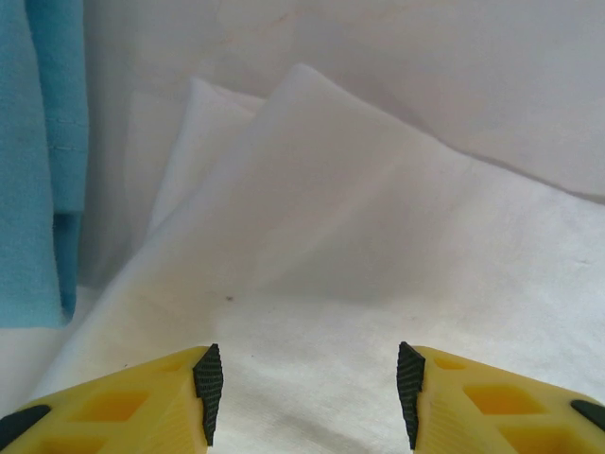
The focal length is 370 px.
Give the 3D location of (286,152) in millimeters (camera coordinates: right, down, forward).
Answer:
(-5, -21, 107)

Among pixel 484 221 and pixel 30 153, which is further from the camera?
pixel 484 221

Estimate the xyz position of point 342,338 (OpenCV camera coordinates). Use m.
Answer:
(0.012, 0.034, 0.113)

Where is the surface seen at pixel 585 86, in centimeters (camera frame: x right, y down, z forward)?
(8.8, -4.3, 11.4)

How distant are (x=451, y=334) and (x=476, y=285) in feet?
0.057

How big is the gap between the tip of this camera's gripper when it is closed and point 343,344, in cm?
2.2

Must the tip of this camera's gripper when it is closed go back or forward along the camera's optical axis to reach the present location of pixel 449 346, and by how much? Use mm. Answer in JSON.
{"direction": "forward", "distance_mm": 23}

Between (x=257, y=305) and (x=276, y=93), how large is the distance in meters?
0.062

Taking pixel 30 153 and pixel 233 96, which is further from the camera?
pixel 233 96

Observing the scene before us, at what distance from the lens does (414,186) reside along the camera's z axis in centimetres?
11.1

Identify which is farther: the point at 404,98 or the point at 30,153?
the point at 404,98

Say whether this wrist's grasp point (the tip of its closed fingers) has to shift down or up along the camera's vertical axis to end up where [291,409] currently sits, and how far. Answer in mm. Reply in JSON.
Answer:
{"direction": "down", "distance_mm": 21}

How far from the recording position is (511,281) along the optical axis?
11.7cm

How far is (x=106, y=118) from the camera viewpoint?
0.101 meters

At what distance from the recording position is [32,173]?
0.079 m

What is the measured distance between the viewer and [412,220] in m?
0.112

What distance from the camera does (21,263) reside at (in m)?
0.080

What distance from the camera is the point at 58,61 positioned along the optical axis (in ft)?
0.276

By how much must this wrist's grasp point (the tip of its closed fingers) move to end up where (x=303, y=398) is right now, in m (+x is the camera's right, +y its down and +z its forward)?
(-0.001, 0.018, 0.019)

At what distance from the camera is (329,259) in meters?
0.111

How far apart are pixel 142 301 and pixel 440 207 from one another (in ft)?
0.303

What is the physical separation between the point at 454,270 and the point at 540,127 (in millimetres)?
51

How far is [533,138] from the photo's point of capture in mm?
114
